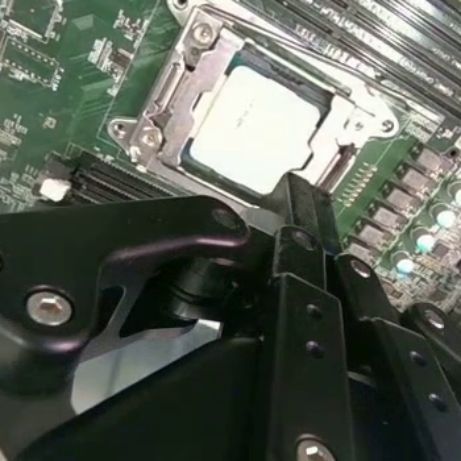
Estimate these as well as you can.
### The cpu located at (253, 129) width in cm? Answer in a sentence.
My estimate is 4.5cm.

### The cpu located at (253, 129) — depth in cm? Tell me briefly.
20.8cm from the camera.

